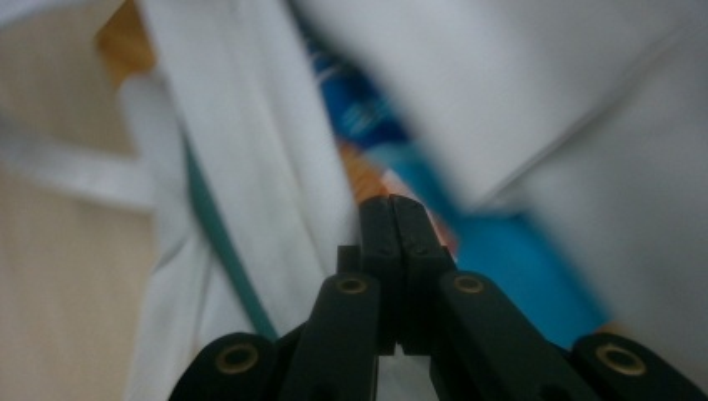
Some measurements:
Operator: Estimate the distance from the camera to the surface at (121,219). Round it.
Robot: It's roughly 23 cm from the lens.
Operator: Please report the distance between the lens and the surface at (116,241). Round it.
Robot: The camera is 23 cm from the surface at (116,241).
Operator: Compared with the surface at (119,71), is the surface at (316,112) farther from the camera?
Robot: No.
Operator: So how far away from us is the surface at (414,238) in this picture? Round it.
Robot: The camera is 8 cm from the surface at (414,238).
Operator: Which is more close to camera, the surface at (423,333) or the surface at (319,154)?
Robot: The surface at (423,333) is nearer the lens.
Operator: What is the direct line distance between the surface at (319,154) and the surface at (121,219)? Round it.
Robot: About 17 cm.
